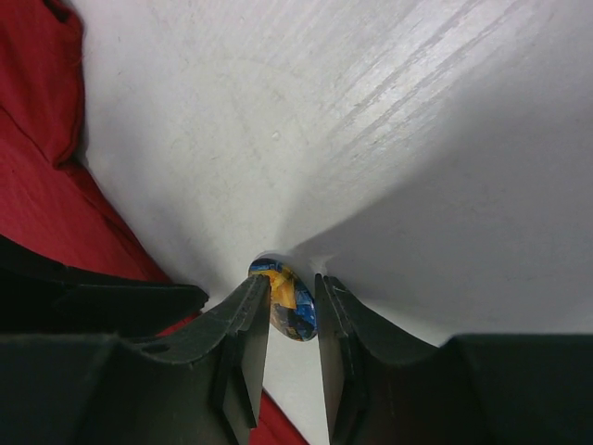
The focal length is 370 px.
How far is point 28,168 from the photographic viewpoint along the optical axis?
0.901 ft

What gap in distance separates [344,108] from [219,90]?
0.053m

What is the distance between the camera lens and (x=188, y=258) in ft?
0.678

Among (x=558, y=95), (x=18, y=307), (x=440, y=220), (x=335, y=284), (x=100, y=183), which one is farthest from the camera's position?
(x=100, y=183)

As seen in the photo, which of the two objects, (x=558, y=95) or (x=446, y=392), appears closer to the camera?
(x=446, y=392)

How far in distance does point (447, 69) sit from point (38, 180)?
29.7 cm

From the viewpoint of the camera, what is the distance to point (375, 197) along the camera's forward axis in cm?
12.0

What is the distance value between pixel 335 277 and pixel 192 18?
110mm

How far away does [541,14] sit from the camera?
7.7cm

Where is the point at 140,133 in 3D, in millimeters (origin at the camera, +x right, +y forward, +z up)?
(-76, 178, 43)

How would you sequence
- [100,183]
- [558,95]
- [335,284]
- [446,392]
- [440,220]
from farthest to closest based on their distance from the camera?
[100,183], [335,284], [440,220], [558,95], [446,392]

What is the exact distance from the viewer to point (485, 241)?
10.6cm

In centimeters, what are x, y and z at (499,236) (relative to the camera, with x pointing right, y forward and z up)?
(5.8, 10.3, -0.4)

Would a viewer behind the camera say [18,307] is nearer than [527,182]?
No

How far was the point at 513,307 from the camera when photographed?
11.0cm

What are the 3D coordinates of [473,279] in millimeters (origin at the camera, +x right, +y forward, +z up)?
(56, 113, -18)

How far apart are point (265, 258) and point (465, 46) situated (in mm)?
113

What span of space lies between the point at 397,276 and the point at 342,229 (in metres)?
0.026

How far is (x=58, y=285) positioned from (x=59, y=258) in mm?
189

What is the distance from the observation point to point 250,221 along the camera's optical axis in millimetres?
161

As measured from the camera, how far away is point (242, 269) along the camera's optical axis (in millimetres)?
181

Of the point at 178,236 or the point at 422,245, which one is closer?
the point at 422,245

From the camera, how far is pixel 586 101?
3.10 inches
